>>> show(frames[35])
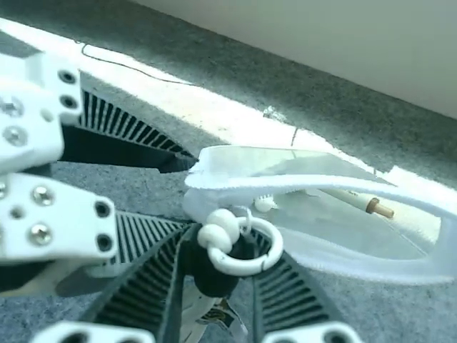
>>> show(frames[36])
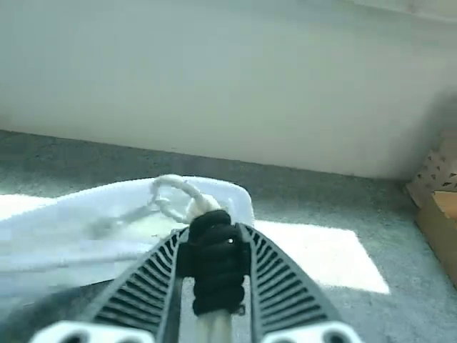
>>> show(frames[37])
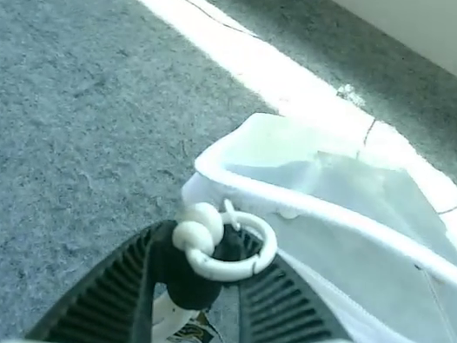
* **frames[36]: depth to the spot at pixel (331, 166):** 52.2 cm
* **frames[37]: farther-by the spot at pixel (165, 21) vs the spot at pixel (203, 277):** 28.4 cm
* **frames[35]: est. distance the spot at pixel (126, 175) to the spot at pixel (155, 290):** 23.9 cm
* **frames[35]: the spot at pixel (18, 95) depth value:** 9.1 cm
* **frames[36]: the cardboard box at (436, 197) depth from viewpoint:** 43.5 cm
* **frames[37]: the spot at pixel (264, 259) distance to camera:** 9.8 cm
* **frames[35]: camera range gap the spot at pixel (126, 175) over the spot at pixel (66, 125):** 19.8 cm
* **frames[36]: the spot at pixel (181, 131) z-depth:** 48.1 cm
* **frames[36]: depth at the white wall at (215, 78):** 43.3 cm
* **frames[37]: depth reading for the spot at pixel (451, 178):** 34.4 cm
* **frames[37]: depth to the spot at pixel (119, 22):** 37.2 cm
